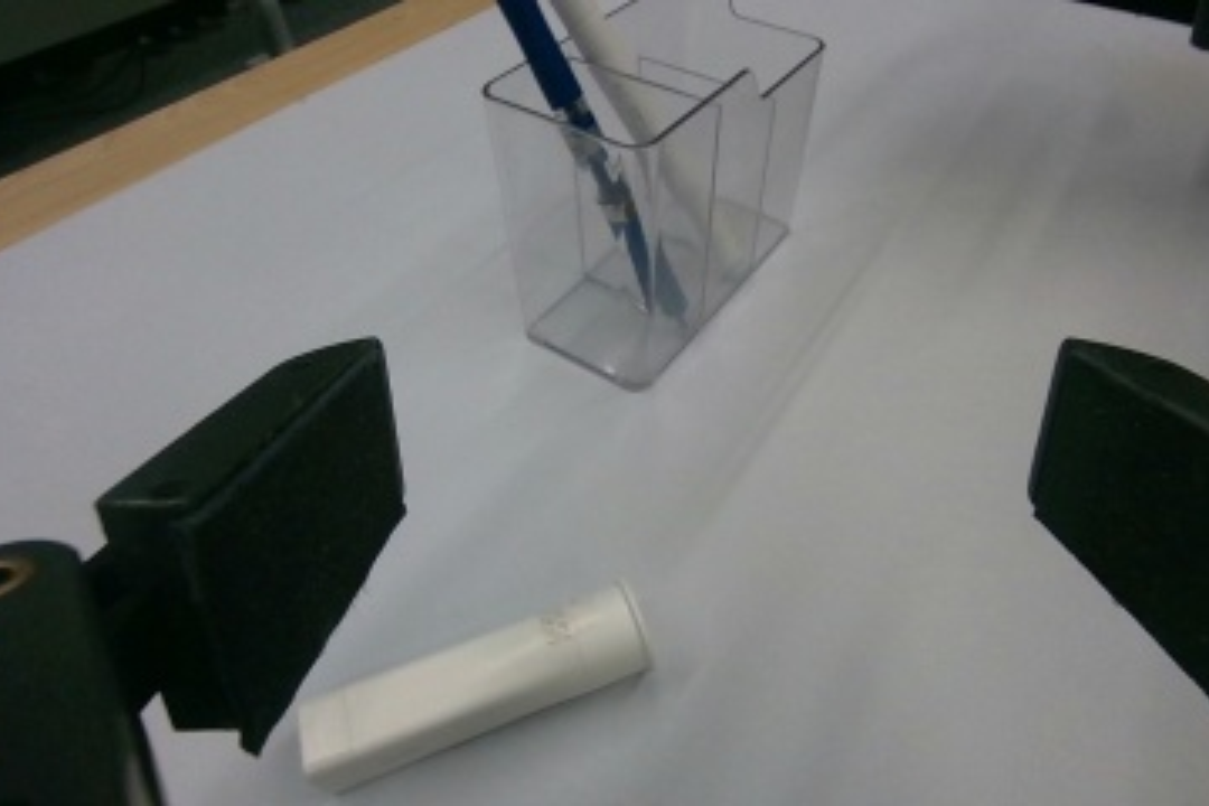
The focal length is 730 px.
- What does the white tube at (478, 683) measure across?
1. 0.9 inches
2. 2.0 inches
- 1
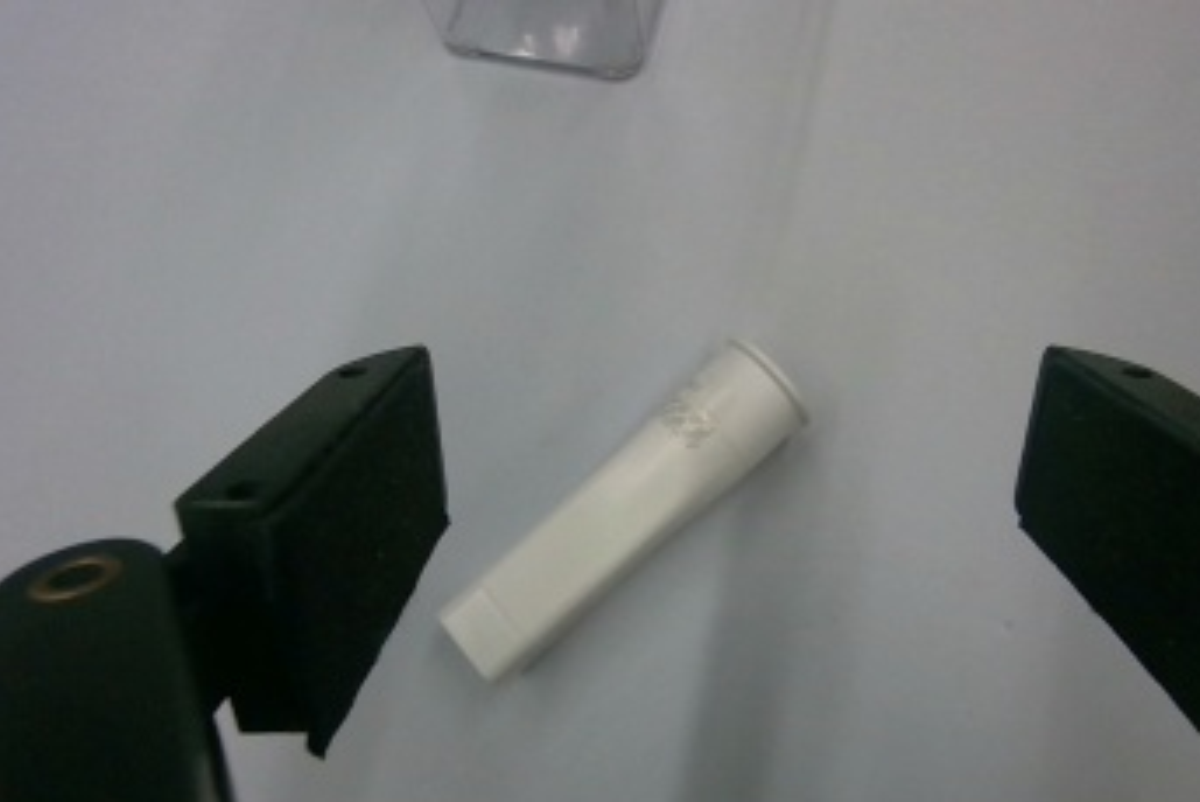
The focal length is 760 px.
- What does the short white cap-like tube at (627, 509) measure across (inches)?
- 0.8 inches
